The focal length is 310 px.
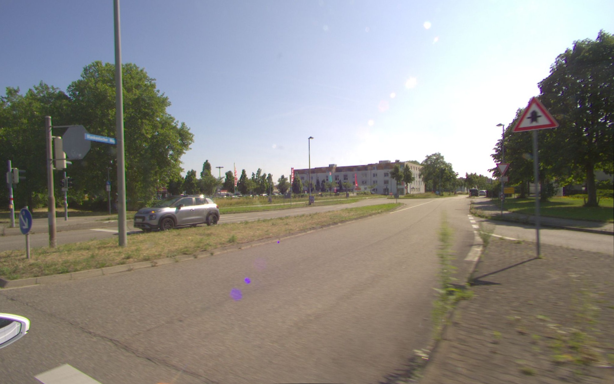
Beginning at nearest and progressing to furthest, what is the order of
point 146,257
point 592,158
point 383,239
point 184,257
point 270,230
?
1. point 146,257
2. point 184,257
3. point 383,239
4. point 270,230
5. point 592,158

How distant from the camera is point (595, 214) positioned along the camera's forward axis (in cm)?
1770

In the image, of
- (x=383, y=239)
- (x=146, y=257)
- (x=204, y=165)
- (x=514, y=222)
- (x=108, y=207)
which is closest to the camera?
(x=146, y=257)

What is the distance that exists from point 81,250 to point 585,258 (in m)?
12.3

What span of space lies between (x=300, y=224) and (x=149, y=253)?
26.2 feet

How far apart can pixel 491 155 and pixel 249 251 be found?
45.8 m

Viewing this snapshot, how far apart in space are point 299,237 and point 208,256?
13.7 ft

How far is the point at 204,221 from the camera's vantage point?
15.9m

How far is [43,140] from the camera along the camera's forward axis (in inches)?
1335

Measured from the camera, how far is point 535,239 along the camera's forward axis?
35.3ft

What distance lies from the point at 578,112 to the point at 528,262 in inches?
802

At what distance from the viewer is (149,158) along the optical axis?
35.0 metres

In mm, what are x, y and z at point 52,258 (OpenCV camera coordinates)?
(-5831, 1326, 7188)

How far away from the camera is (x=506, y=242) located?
9.47 metres

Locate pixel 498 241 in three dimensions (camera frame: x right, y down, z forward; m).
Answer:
(5.78, 1.27, 9.49)

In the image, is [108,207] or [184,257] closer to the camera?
[184,257]

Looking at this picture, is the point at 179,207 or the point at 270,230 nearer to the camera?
the point at 270,230

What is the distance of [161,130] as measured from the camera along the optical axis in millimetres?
34139

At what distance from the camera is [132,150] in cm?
3272

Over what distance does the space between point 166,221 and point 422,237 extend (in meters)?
10.8

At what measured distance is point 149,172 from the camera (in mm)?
33529

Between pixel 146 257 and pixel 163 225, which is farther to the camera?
pixel 163 225

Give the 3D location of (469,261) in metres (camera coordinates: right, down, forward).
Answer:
(3.79, 1.42, 7.33)
